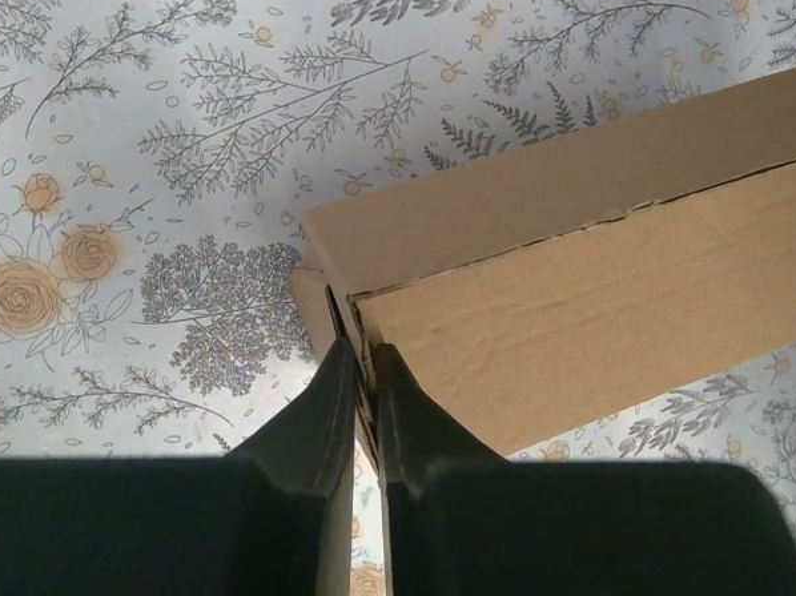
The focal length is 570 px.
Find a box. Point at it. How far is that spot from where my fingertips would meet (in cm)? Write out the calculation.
Where the fingertips would meet: pixel (371, 355), depth ≈ 14.9 cm
Box: pixel (554, 269), depth ≈ 15.3 cm
Ahead = object depth - fingertip depth = 15.3 - 14.9 = 0.4 cm
Right of the fingertips ≈ 4.9 cm
Down from the fingertips ≈ -2.2 cm
Total distance = sqrt(ahead^2 + right^2 + down^2) = sqrt(0.4^2 + 4.9^2 + (-2.2)^2) = 5.4 cm
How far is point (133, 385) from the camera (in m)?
0.312
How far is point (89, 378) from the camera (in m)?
0.307
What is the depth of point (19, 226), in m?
0.296
